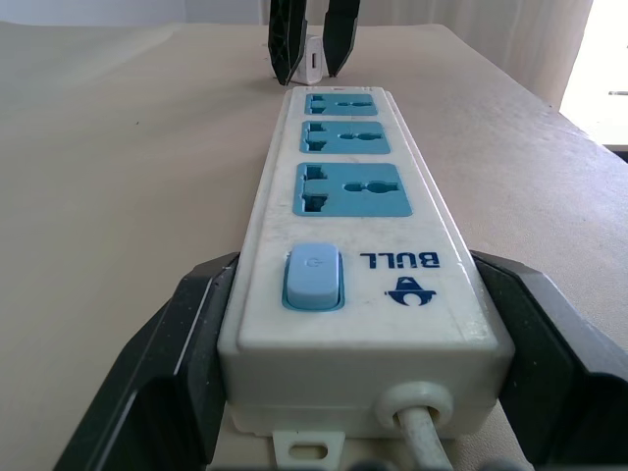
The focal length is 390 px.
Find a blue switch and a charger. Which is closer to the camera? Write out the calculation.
Blue switch: pixel (312, 278), depth: about 8.1 cm
Charger: pixel (312, 61), depth: about 31.6 cm
Compare the depths: 8.1 < 31.6
Closer to the camera: blue switch
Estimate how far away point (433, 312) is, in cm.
7.7
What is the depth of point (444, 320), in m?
0.08
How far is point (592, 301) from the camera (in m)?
0.12
